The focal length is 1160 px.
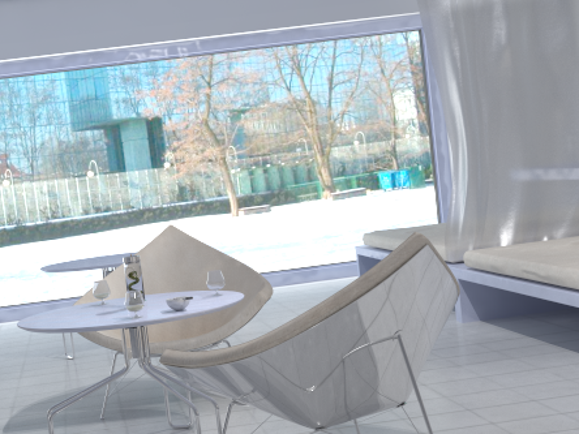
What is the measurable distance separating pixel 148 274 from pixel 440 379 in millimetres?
1411

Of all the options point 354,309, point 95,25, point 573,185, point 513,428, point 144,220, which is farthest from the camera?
point 144,220

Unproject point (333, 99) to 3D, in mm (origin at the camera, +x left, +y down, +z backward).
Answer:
(-395, -1090, -10978)

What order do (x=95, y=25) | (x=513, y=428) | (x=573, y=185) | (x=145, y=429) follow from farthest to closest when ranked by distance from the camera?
(x=95, y=25) → (x=573, y=185) → (x=145, y=429) → (x=513, y=428)

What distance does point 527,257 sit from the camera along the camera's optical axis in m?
5.62

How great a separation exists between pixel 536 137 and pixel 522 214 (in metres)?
0.43

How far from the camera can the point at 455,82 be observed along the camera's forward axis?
6392mm

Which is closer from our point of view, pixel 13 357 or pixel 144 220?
pixel 13 357

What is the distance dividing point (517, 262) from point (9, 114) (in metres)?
6.14

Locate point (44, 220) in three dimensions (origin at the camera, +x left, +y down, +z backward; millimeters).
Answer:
(2248, 32, -10496)

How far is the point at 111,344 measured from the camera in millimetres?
4780

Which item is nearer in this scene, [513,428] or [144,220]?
[513,428]

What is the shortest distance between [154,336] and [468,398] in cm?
146

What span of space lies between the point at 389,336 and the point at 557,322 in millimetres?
2997

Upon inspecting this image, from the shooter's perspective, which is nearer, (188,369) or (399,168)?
(188,369)

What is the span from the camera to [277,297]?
8.49 meters

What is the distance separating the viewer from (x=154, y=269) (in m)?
5.35

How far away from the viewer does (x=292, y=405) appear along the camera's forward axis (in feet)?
10.8

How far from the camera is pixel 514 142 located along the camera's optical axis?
6474 mm

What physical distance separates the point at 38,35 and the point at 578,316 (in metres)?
4.62

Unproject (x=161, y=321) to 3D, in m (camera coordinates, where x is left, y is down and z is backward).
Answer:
(0.42, 0.34, -3.76)

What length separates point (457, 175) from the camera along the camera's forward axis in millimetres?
6499

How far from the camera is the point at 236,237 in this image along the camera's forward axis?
10.8 metres
